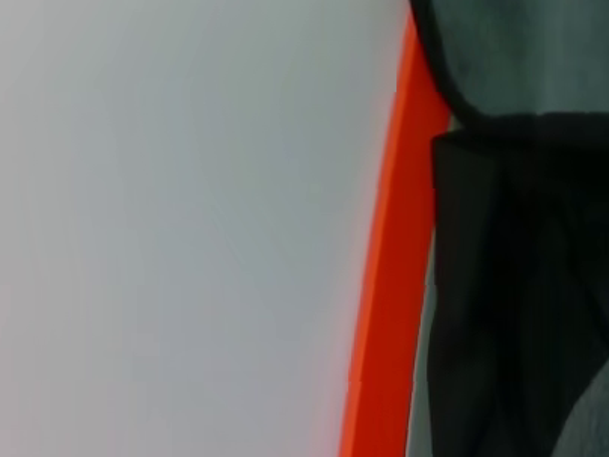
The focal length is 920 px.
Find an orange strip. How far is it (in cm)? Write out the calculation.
Position in the image: (394, 278)
Edge pixels: (365, 273), (425, 280)
Apparent span = √((425 - 365)² + (280 - 273)²) = 60 px
Physical span ≈ 2.3 cm
Depth = focal length × physical span / apparent span = 920 × 2.3 / 60 = 35.3 cm
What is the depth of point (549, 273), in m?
0.329
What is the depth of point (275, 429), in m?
0.306
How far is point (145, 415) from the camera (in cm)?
28.7
